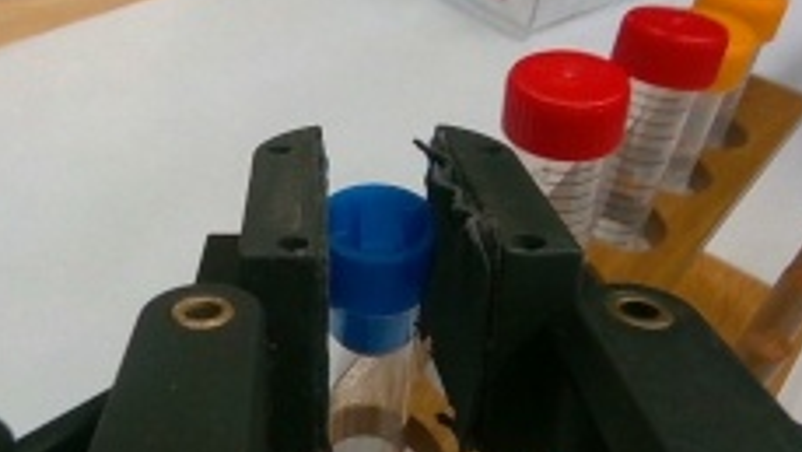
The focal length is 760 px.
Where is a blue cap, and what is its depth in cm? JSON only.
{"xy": [379, 211], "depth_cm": 9.8}
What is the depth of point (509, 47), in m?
0.430
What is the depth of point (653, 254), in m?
0.168
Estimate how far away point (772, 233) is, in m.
0.315
